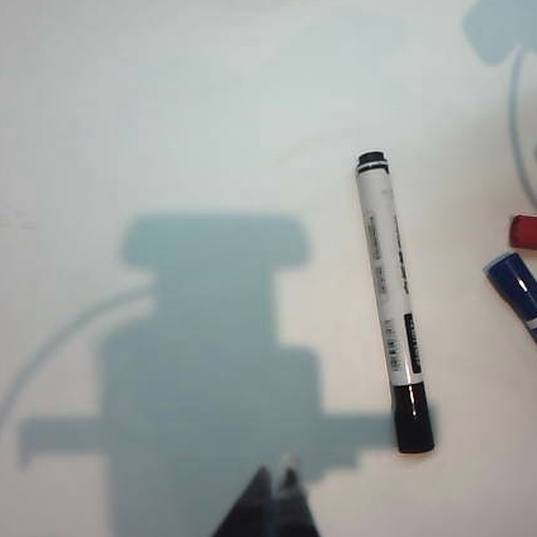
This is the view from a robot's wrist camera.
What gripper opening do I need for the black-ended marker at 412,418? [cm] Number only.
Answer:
1.5
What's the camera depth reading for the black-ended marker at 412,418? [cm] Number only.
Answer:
26.7
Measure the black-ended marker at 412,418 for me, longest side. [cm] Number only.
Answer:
14.3
